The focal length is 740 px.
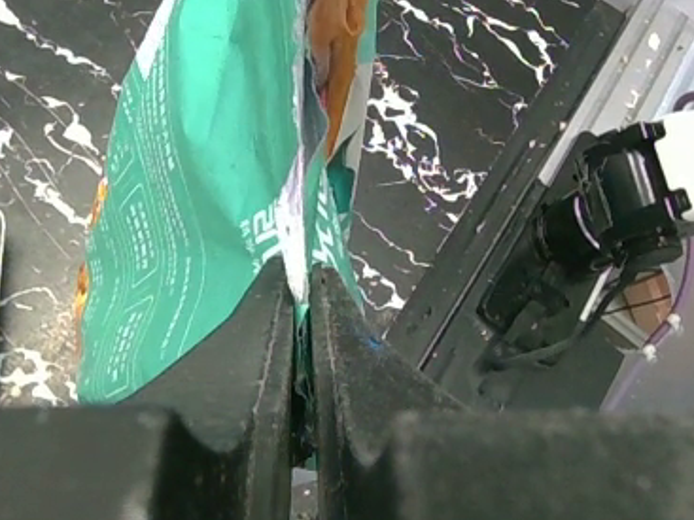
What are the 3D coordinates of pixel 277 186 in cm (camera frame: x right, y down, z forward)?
(-1.6, -1.6, 16.4)

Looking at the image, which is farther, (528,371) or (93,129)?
(528,371)

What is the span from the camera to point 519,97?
24.68 inches

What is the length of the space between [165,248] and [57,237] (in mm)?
290

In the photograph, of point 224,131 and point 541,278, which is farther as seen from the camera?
point 541,278

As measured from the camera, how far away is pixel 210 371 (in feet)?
0.297

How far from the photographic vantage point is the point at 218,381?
0.288ft

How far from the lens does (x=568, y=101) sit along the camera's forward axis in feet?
2.117

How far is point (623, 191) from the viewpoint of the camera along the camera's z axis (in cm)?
47.1

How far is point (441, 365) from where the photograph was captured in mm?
539

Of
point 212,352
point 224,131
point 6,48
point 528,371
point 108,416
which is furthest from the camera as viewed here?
point 528,371

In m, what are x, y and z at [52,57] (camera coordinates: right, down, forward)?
(-0.211, -0.144, 0.508)

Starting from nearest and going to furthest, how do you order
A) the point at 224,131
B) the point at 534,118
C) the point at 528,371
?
1. the point at 224,131
2. the point at 528,371
3. the point at 534,118

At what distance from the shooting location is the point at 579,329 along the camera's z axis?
1.873 ft

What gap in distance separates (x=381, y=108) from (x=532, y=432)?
560 mm

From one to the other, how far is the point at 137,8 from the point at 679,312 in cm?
49.0

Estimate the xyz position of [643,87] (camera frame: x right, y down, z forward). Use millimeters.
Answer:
(271, -157, 674)

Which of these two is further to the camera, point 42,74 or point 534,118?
point 534,118

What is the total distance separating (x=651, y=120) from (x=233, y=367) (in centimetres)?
65.6

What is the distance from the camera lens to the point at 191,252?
20.5 centimetres

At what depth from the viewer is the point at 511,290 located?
56.2 centimetres

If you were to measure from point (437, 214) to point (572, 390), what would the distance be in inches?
6.36

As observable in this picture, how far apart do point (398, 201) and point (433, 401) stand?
48.3 centimetres
